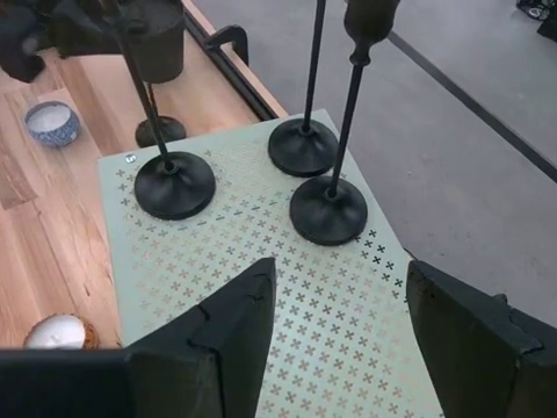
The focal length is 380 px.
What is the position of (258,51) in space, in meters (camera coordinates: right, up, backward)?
(-0.106, 0.848, -2.037)

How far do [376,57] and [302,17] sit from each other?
0.512 m

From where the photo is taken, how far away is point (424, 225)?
148.1 cm

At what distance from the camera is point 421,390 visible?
0.258 m

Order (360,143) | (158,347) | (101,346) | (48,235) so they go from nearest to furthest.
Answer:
(158,347)
(101,346)
(48,235)
(360,143)

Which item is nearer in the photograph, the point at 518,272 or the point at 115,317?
the point at 115,317

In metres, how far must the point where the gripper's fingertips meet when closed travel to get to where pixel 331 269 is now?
0.206

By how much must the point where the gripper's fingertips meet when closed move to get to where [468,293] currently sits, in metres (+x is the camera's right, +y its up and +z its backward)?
(0.023, 0.000, 0.029)

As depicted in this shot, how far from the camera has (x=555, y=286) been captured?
4.375ft

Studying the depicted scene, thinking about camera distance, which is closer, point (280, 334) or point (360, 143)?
point (280, 334)

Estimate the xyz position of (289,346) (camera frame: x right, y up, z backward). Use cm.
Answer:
(0.9, -10.2, -27.8)

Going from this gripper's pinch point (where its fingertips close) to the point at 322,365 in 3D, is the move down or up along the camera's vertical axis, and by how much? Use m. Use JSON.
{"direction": "down", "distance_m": 0.095}

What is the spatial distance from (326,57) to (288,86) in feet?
1.095

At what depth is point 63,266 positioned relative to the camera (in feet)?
1.528

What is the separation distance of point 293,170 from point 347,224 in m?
0.073

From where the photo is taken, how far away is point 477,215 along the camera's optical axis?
151.4cm

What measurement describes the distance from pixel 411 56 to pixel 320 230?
2154 mm

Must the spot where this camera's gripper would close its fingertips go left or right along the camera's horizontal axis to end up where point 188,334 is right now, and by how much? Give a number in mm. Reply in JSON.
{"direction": "left", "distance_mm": 34}

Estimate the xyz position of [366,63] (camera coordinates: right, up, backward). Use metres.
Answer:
(0.047, 0.078, -0.198)

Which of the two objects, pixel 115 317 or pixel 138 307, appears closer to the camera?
pixel 138 307

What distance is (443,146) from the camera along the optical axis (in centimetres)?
172.9

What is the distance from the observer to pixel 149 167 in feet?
1.107

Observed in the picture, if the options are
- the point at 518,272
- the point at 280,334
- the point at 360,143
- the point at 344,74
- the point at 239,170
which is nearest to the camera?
the point at 280,334

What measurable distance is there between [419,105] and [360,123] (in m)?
0.363

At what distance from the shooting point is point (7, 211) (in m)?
0.501

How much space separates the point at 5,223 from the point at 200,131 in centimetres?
27.4

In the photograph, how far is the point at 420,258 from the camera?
1.398 metres
